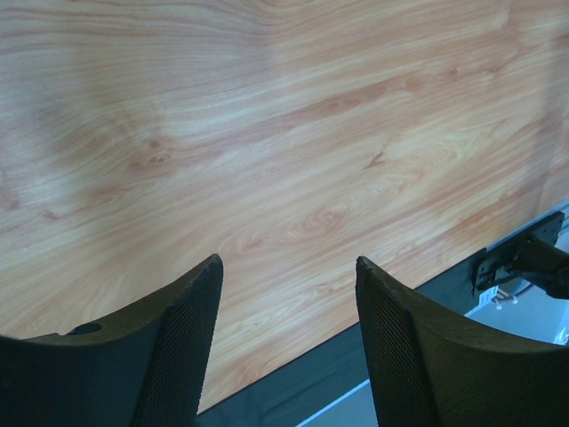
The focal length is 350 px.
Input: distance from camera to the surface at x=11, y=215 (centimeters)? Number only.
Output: 20.7
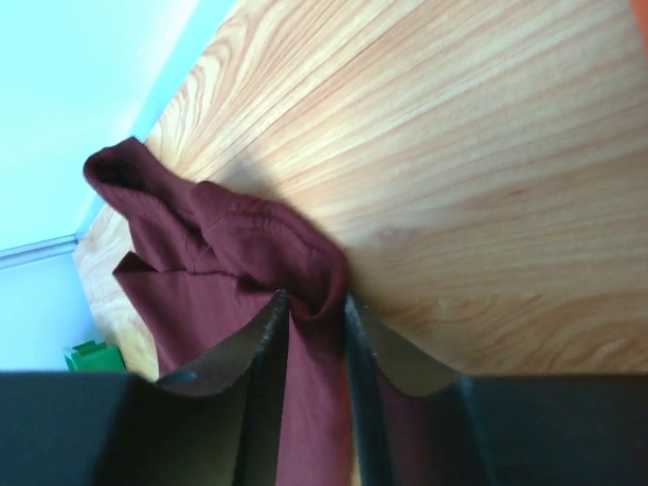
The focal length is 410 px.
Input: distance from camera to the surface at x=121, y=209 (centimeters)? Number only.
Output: 23.8
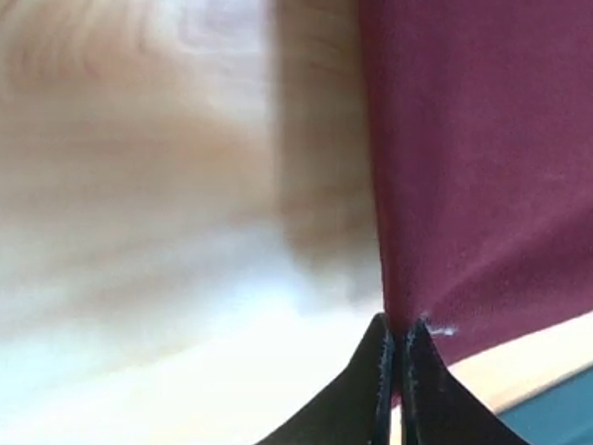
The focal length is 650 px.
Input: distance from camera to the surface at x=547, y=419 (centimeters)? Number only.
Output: 26.4
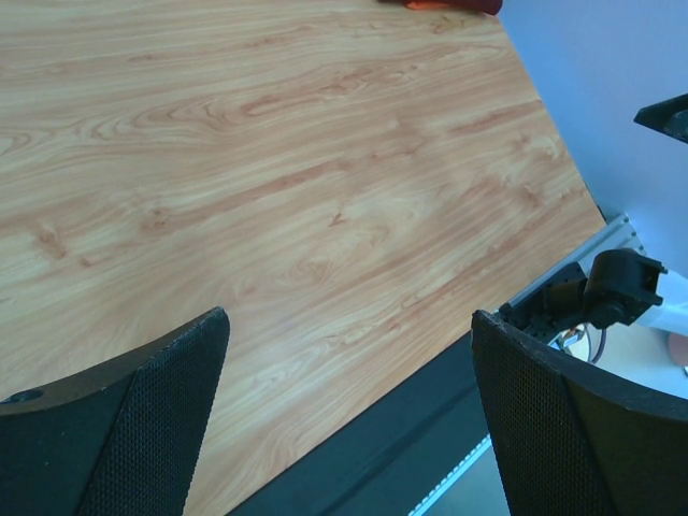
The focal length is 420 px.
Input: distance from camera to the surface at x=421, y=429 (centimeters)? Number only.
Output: 47.8
